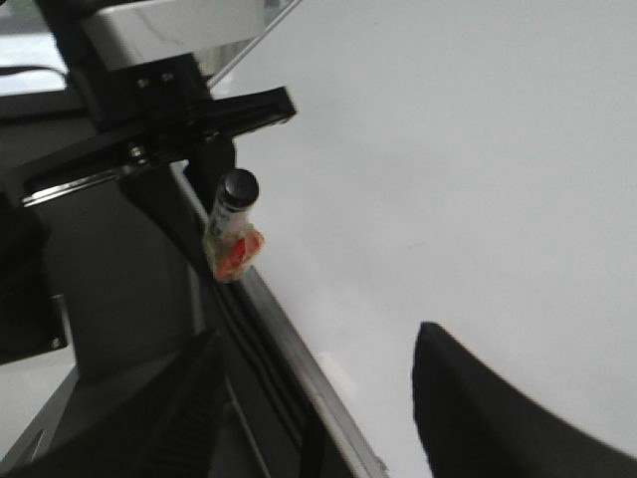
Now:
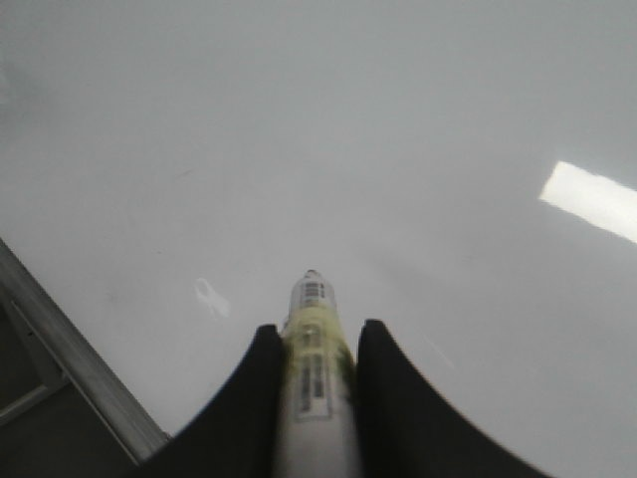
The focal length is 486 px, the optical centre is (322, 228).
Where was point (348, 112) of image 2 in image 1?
[577, 209]
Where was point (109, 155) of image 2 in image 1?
[349, 220]
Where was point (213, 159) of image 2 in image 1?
[439, 234]
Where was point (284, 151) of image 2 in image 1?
[507, 235]
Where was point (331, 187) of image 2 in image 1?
[553, 273]
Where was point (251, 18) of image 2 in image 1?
[488, 124]
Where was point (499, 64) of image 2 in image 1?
out of view
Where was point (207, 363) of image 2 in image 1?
hidden
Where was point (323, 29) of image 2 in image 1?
[557, 137]
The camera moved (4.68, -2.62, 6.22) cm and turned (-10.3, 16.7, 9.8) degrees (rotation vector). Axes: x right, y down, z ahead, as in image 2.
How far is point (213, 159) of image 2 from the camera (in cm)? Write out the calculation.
Match in image 1: (439, 234)
Lens distortion: small
With the camera's turn undone = (439, 234) rotated by (10.3, -16.7, -9.8) degrees = (288, 139)
Shift in x = 288 - 213 = 75 px
Pixels from centre = 288 - 322 = -34 px
Depth = (focal length * move right - pixels from centre * move ahead) / shift = (486 * 4.68 - (-34) * 6.22) / 75 = (2274.48 - (-211.48)) / 75 = 2485.96 / 75 = 33.1 cm
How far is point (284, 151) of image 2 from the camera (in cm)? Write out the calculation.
Match in image 1: (507, 235)
Lens distortion: small
With the camera's turn undone = (507, 235) rotated by (10.3, -16.7, -9.8) degrees = (351, 130)
Shift in x = 351 - 284 = 67 px
Pixels from centre = 351 - 322 = 29 px
Depth = (focal length * move right - pixels from centre * move ahead) / shift = (486 * 4.68 - 29 * 6.22) / 67 = (2274.48 - 180.38) / 67 = 2094.1 / 67 = 31.3 cm
